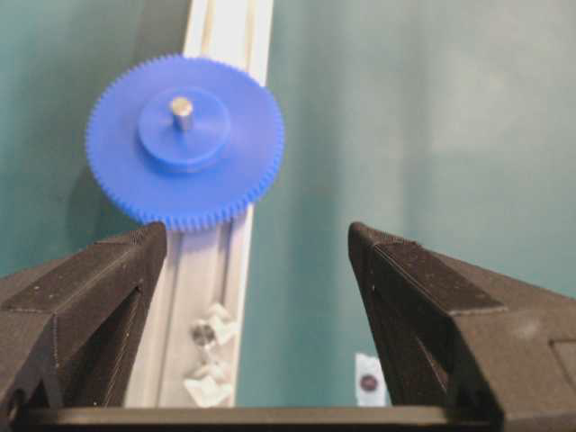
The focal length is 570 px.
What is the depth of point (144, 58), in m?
0.452
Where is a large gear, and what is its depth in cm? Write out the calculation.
Position in the image: (191, 179)
Edge pixels: (89, 120), (279, 166)
Size in pixels = √((279 − 89)² + (166 − 120)²) = 195 px
Actual size ≈ 12.4 cm
Depth = focal length × actual size ÷ size in pixels = 570 × 12.4 ÷ 195 = 36.2 cm
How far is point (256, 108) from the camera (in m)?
0.369
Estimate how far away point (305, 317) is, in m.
0.362
